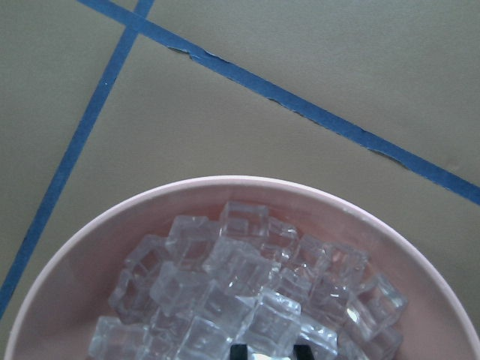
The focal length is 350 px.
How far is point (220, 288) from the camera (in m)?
0.175
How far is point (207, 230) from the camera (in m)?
0.185
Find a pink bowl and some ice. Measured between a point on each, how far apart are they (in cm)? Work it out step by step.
Pink bowl: pixel (65, 300), depth ≈ 16.7 cm
Ice: pixel (272, 331), depth ≈ 17.0 cm
Difference in the image plane ≈ 10.1 cm
Depth difference = 17.0 − 16.7 = 0.3 cm
Total distance = √(difference in the image plane² + depth difference²) = √(10.1² + 0.3²) = 10.1 cm
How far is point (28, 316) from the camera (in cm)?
14.9
